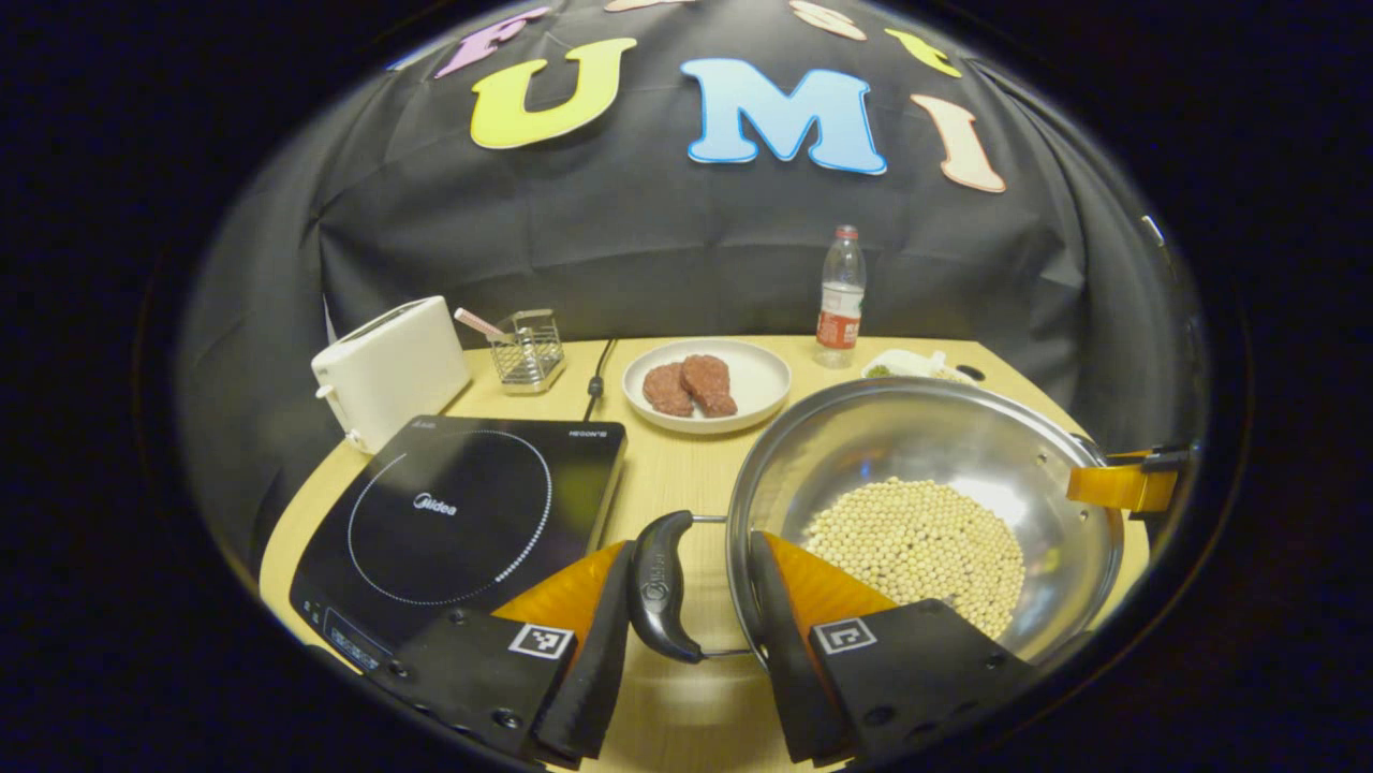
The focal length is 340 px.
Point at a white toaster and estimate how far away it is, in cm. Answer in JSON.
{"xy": [393, 374], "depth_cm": 32.1}
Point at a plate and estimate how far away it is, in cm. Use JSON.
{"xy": [759, 374], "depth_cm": 45.4}
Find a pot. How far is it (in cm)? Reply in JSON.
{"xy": [880, 427], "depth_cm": 22.3}
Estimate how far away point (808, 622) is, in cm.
6.9
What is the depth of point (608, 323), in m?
0.60
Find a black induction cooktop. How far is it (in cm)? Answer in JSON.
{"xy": [469, 511], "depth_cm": 20.3}
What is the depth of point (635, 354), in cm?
55.1
